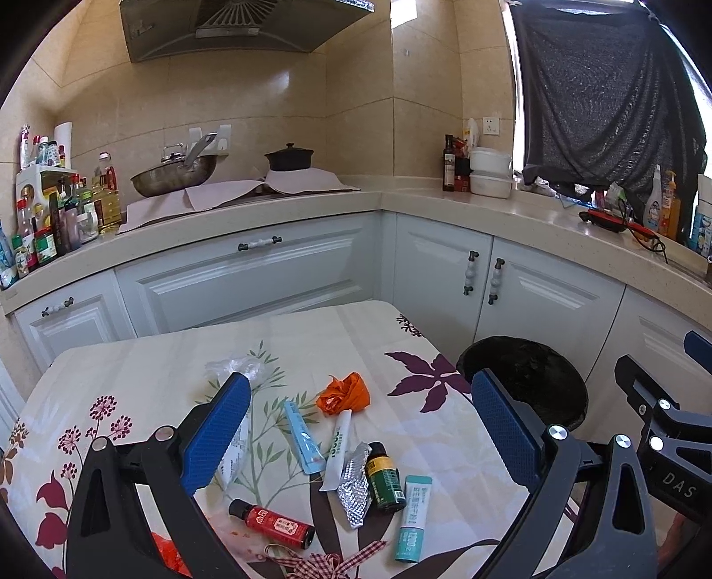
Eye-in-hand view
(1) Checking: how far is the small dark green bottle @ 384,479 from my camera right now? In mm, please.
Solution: The camera is 190 millimeters from the small dark green bottle @ 384,479.
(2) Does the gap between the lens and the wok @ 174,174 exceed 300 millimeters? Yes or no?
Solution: yes
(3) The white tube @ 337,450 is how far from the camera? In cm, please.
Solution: It's 22.3 centimeters away.
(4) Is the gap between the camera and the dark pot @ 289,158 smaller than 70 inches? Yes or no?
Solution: yes
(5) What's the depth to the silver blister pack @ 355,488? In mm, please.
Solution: It's 190 millimeters away.
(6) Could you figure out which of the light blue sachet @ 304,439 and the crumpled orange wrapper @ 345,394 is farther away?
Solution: Looks like the crumpled orange wrapper.
